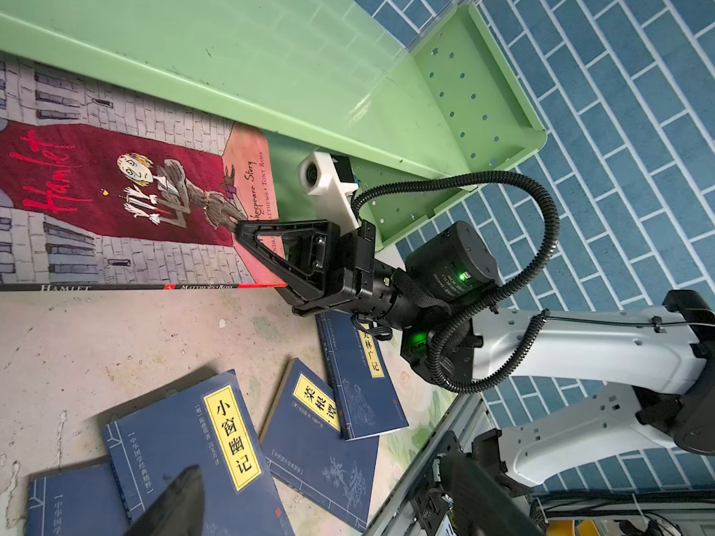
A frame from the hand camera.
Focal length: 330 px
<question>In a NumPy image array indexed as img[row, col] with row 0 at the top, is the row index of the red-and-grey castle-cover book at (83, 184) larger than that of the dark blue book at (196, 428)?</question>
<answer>No</answer>
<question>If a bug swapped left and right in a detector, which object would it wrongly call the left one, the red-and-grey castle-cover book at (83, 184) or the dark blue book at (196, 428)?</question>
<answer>The dark blue book</answer>
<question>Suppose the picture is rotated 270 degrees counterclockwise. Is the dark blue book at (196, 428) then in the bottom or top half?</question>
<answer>Top</answer>
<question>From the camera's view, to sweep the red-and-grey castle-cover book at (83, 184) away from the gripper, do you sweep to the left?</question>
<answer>Yes</answer>
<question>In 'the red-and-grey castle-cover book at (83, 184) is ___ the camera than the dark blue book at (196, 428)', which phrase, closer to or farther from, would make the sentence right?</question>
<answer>Closer to</answer>
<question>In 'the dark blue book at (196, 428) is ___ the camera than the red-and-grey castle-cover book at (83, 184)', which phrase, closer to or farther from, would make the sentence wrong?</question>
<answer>Closer to</answer>
